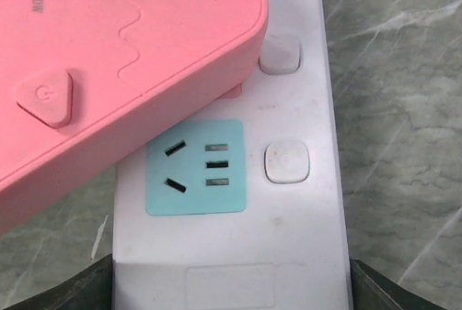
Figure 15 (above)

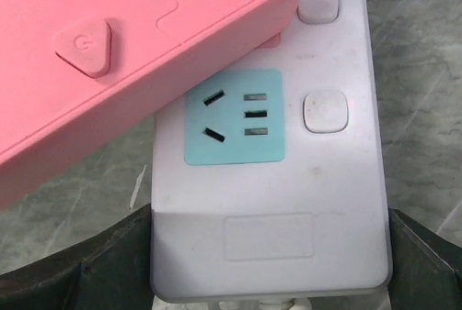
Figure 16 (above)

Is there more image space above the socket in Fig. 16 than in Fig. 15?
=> no
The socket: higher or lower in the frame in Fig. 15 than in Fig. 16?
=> lower
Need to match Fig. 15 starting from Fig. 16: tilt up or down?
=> up
